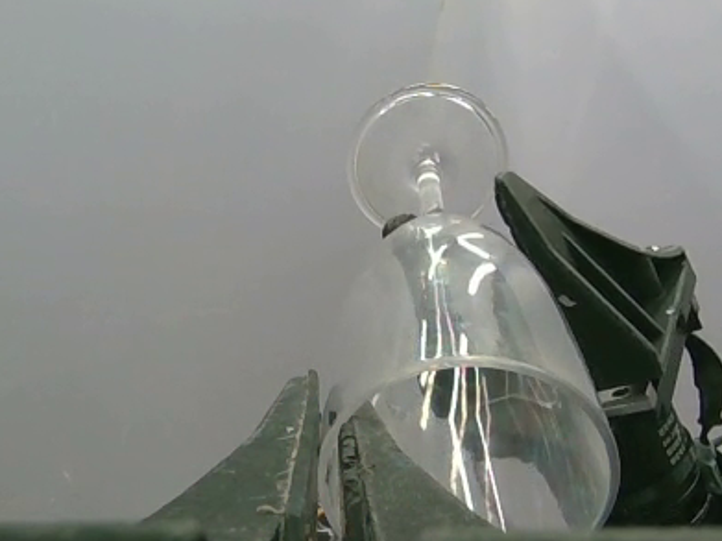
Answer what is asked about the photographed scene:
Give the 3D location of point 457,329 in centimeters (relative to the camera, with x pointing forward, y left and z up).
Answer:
(14.3, -1.9, -1.2)

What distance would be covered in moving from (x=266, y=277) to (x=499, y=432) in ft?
2.620

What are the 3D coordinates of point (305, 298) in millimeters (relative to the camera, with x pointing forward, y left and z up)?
(1005, 77, -39)

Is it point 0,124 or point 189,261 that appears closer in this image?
point 0,124

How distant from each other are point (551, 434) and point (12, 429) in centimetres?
69.0

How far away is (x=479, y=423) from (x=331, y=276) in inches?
34.98

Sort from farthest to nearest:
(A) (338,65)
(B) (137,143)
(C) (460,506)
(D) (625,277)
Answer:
(A) (338,65) > (B) (137,143) > (D) (625,277) > (C) (460,506)

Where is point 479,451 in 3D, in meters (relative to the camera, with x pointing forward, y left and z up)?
(0.149, -0.024, -0.037)

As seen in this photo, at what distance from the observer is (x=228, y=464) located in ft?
0.324

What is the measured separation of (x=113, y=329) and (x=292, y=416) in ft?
2.295

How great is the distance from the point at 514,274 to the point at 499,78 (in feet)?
2.641

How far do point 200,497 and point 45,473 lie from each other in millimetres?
754

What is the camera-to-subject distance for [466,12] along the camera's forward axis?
0.962 metres

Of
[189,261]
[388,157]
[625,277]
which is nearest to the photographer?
[625,277]

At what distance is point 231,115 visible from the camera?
0.820 m

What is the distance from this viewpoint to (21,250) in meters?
0.668

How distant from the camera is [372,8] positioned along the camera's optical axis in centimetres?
94.6

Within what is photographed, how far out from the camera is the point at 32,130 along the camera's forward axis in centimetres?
64.8

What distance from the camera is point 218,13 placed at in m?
0.771

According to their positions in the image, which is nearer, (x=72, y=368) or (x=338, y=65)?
(x=72, y=368)

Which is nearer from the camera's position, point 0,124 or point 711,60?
point 0,124

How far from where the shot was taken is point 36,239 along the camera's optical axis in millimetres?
677

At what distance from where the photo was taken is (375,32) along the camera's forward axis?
0.961 m
